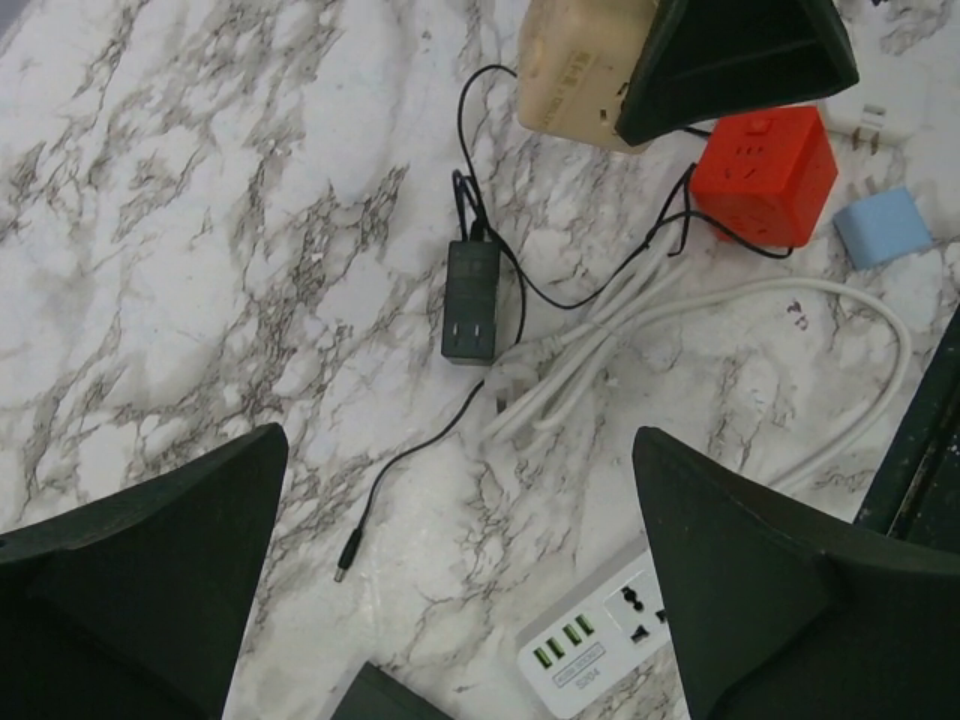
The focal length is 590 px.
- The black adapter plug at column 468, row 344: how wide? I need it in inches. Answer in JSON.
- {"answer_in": 1.2}
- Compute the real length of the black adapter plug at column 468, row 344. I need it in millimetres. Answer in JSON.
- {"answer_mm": 90}
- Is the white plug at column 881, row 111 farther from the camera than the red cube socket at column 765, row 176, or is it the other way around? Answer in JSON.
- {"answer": "white plug"}
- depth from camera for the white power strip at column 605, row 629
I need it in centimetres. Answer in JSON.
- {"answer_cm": 34.4}
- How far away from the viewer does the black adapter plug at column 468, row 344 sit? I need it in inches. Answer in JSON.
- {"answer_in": 14.0}
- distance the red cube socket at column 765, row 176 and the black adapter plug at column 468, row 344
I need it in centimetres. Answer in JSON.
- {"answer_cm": 19.5}
